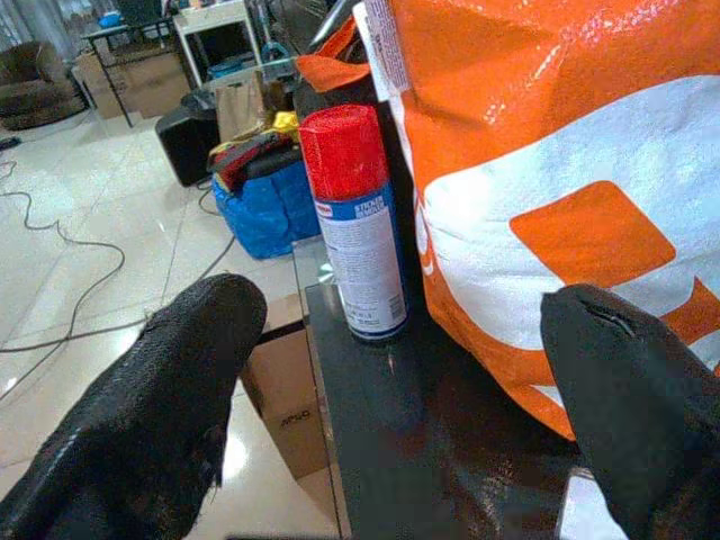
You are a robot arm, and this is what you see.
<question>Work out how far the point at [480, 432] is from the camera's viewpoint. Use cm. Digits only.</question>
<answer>32.9</answer>
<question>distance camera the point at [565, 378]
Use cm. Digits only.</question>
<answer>9.0</answer>
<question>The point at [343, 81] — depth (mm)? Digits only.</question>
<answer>335</answer>
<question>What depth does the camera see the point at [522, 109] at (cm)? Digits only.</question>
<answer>19.5</answer>
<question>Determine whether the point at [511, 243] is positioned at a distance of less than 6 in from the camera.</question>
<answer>no</answer>
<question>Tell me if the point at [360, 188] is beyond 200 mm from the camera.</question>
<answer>yes</answer>
